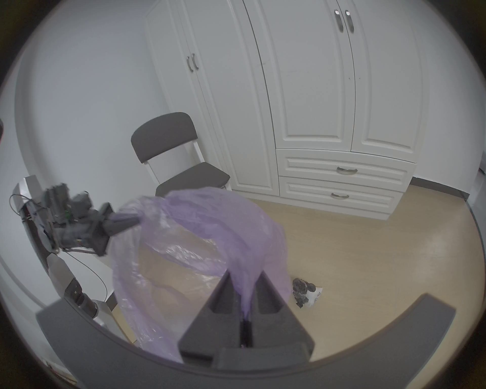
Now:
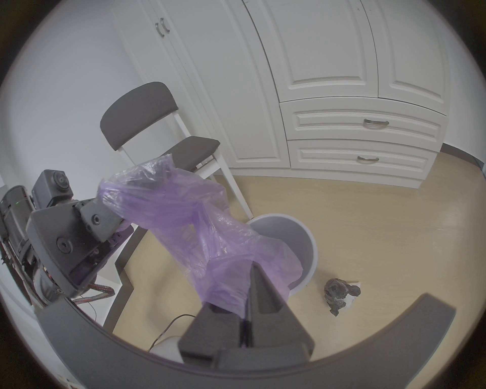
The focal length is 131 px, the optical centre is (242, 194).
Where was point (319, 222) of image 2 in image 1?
[296, 240]
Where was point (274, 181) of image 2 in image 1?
[266, 205]
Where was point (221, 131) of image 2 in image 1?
[228, 161]
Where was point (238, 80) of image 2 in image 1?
[247, 126]
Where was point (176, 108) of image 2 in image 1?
[196, 137]
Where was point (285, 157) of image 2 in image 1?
[276, 188]
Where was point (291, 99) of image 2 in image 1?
[285, 148]
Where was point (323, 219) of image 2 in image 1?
[299, 239]
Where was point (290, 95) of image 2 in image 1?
[284, 144]
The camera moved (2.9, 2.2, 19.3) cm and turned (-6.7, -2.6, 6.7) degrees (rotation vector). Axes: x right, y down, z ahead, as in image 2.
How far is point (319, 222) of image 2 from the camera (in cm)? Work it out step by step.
Match in image 1: (296, 240)
Lens distortion: too large to triangulate
Estimated depth ≈ 53.7 cm
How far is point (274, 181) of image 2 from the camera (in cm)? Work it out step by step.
Match in image 1: (266, 205)
Lens distortion: small
Corrected for the turn = (266, 205) rotated by (6.7, 2.6, -6.7) degrees = (272, 186)
Disparity in y = 186 − 181 = 5 px, too small to triangulate
Estimated depth ≈ 81.8 cm
